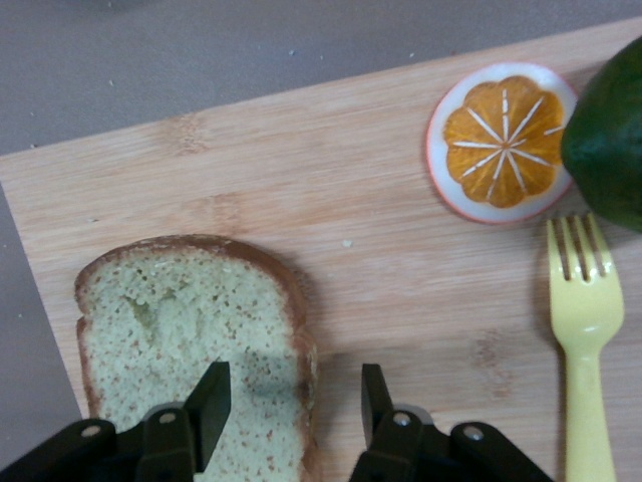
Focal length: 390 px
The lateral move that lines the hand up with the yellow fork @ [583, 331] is 11.2 cm right.
